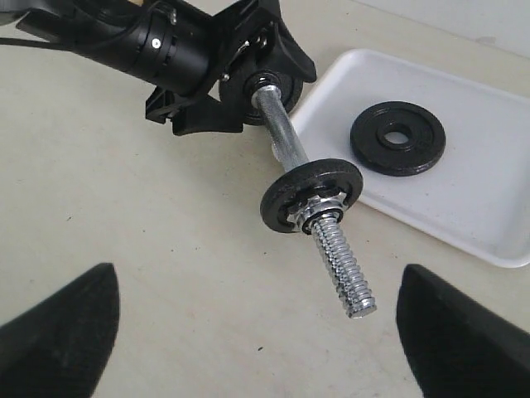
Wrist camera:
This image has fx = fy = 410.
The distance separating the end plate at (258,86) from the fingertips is 32.4 centimetres.
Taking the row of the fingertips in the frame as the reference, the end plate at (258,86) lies above it.
